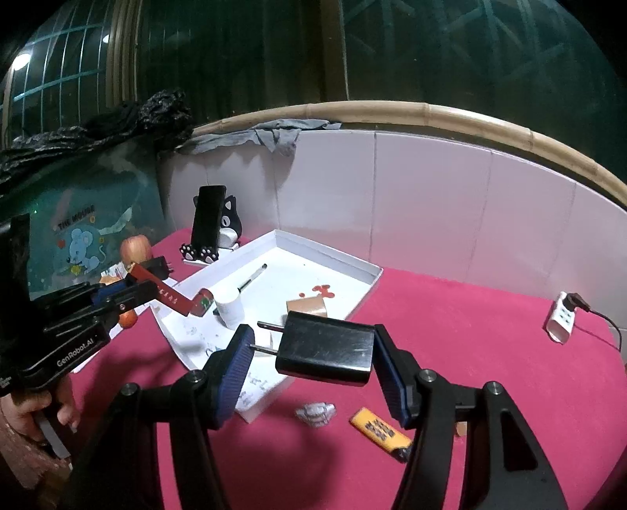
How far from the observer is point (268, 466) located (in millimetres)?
177

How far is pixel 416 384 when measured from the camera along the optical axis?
0.236 ft

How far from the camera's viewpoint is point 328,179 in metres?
0.413

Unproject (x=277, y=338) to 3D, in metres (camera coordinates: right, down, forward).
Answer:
(-0.046, 0.101, 0.320)

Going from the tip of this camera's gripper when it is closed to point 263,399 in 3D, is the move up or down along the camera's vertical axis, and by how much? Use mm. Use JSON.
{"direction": "down", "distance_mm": 101}

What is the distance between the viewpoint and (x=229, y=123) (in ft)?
1.460

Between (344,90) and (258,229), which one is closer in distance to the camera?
(344,90)

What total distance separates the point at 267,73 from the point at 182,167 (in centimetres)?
34.9

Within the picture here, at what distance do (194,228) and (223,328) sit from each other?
0.861 ft

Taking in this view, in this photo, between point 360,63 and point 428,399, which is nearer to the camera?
point 428,399

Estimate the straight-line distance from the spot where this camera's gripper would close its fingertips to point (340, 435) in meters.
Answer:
0.163

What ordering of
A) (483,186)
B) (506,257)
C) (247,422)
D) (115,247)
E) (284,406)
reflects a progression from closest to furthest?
1. (247,422)
2. (284,406)
3. (483,186)
4. (506,257)
5. (115,247)

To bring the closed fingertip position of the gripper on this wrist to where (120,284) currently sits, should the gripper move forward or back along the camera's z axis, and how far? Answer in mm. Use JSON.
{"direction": "forward", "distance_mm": 29}

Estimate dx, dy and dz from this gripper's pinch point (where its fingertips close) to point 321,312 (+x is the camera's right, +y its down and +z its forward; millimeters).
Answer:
(12, 23, 169)

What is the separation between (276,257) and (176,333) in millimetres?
248

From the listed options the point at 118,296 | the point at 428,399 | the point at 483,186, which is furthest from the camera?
the point at 483,186

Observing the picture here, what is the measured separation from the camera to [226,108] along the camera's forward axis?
60.7cm

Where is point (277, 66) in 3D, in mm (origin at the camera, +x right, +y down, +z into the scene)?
(-89, -528, 478)

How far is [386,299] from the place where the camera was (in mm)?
376

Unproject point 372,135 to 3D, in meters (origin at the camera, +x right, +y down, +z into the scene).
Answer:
(0.100, -0.209, 0.341)

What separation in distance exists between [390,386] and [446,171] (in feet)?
1.180

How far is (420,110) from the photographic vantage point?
30.7 cm

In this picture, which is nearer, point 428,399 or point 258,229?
point 428,399

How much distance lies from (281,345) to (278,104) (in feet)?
2.144

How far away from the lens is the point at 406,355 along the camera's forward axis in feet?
0.290

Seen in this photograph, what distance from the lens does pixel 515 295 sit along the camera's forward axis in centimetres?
33.8
